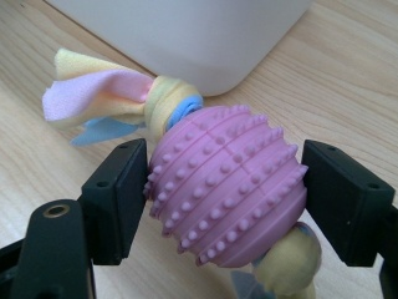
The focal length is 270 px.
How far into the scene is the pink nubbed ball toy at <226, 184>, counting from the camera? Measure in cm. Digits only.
7.9
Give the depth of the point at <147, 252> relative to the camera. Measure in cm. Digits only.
15.5
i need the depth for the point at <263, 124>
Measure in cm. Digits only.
9.1
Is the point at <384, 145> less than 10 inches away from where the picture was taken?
yes
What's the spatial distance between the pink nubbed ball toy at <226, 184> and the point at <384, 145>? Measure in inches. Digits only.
6.5
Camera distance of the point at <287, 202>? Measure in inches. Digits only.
3.3
